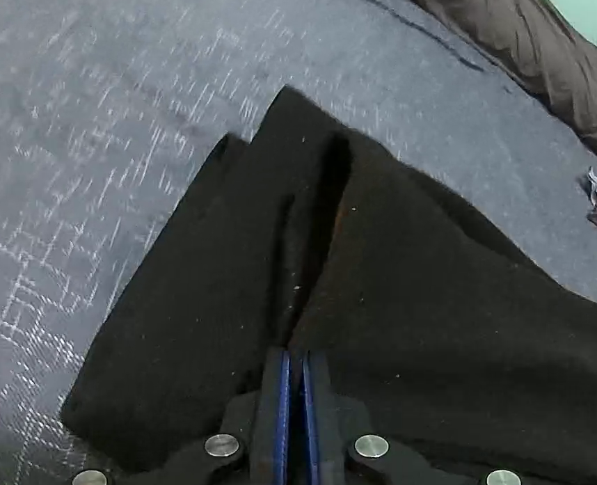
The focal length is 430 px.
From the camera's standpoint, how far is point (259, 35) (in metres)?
0.329

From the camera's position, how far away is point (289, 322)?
15.2cm

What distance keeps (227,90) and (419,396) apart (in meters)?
0.211

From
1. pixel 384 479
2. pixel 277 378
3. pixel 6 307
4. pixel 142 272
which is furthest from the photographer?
pixel 142 272

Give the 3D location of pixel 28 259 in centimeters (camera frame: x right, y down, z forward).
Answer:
(-10.0, 0.6, 13.8)

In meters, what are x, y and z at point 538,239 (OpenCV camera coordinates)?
(0.242, -0.003, 0.384)

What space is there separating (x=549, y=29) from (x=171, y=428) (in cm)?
95.7

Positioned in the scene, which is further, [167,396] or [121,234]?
[121,234]

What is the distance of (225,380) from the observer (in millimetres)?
133

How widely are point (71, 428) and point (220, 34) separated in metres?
0.293

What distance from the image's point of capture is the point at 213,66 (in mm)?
271

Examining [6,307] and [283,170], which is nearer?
[6,307]

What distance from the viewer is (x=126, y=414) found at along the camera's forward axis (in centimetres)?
11.5

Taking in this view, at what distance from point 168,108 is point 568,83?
853 millimetres

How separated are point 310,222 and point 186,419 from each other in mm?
89

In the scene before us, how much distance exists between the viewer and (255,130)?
25.1 cm

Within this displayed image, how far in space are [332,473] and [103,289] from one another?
0.375 ft

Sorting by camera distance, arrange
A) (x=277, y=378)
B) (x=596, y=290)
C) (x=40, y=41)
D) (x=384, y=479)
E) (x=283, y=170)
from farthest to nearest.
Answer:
(x=596, y=290), (x=40, y=41), (x=283, y=170), (x=277, y=378), (x=384, y=479)

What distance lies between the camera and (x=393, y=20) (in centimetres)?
54.7

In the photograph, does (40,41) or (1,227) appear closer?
(1,227)

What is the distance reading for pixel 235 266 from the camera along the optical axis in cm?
15.5

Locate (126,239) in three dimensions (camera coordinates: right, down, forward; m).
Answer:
(-0.070, -0.001, 0.165)

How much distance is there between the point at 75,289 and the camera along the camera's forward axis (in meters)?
0.142
